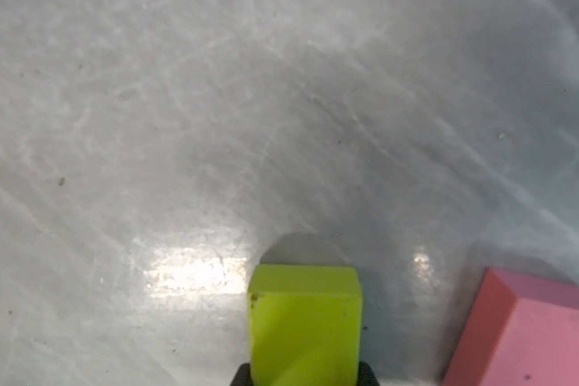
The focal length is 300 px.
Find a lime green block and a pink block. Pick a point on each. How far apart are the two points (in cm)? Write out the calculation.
Lime green block: at (303, 299), depth ≈ 7.7 cm
Pink block: at (540, 335), depth ≈ 7.6 cm
Offset in the image plane ≈ 6.0 cm
Depth offset = 7.7 − 7.6 = 0.1 cm
Distance = √(offset in the image plane² + depth offset²) = √(6.0² + 0.1²) = 6.0 cm
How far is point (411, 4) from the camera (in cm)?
7.0
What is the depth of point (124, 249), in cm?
9.3
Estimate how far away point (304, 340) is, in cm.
7.9
